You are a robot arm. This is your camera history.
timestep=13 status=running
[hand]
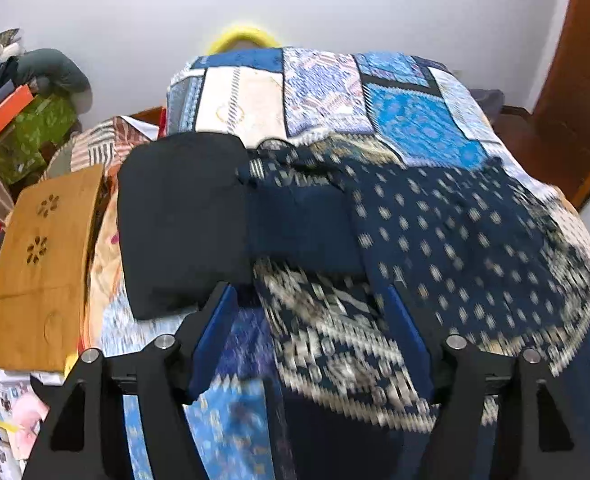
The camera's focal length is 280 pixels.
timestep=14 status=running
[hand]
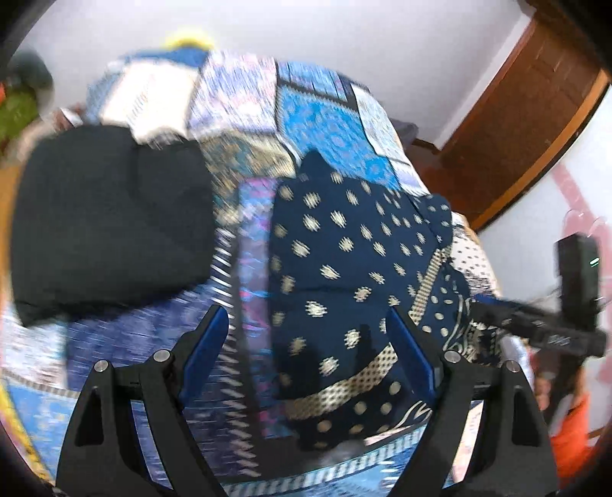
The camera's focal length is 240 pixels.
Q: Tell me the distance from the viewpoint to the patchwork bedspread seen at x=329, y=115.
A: It's about 43.5 centimeters away.
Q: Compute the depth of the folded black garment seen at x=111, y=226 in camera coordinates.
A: Roughly 12.4 centimeters.
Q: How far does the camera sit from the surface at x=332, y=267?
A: Looks like 16.3 centimeters.
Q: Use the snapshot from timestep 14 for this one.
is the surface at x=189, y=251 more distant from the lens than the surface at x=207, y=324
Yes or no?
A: yes
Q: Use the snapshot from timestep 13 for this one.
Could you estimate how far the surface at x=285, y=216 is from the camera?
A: Roughly 26.0 centimeters.
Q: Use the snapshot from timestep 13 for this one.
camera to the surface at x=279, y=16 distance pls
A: About 95.3 centimeters.
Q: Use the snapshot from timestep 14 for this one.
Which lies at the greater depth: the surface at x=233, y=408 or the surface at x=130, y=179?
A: The surface at x=130, y=179 is further.
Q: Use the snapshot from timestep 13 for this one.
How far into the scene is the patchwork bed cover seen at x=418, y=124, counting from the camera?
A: 49.9 centimeters, roughly.
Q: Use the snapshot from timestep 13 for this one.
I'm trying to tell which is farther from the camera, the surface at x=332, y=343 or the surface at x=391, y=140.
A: The surface at x=391, y=140 is the farther one.
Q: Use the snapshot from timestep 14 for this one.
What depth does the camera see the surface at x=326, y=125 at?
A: Close to 42.2 centimeters.
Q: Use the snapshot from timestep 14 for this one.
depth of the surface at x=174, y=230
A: Close to 15.6 centimeters.
